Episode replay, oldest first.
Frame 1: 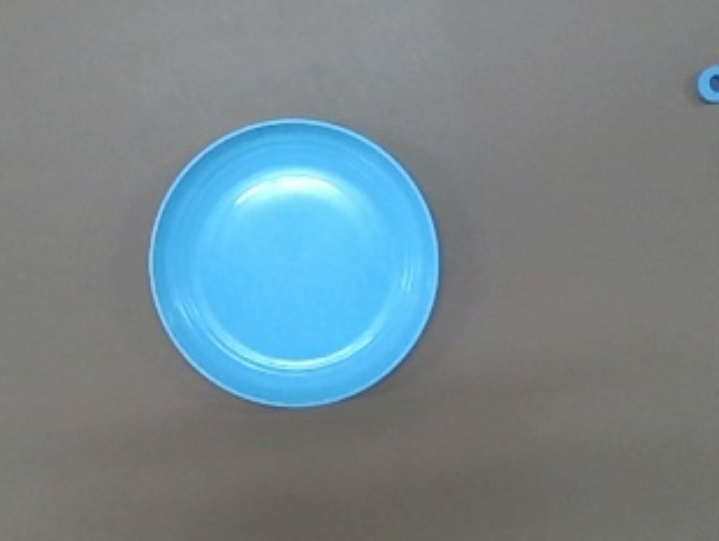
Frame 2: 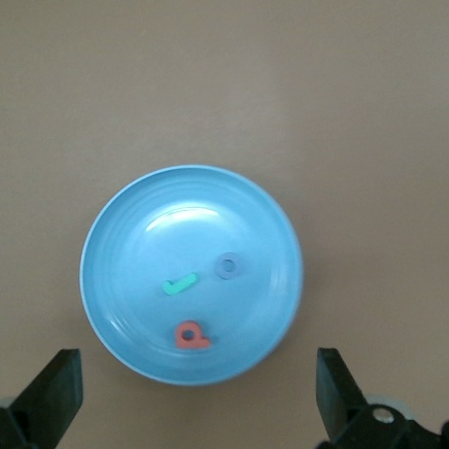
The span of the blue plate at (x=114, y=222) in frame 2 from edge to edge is 20.0 cm.
